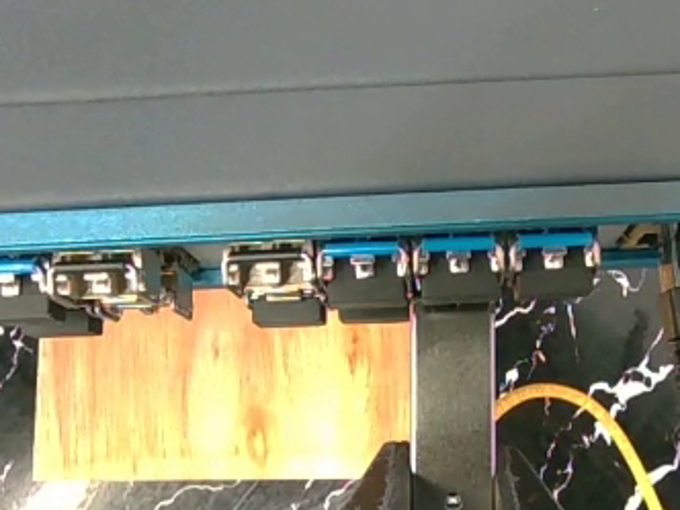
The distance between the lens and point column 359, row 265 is 0.123 m.
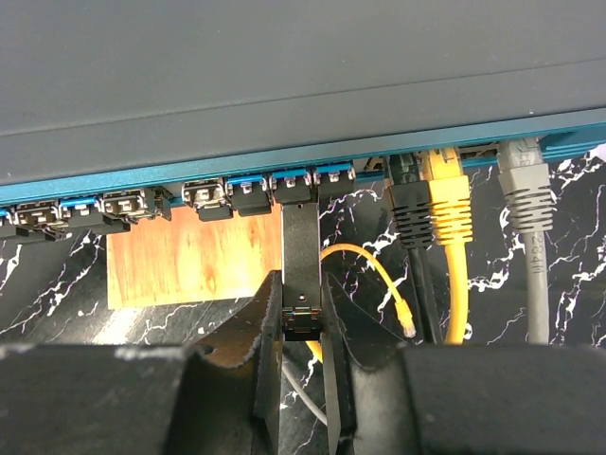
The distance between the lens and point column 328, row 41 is 0.119 m.
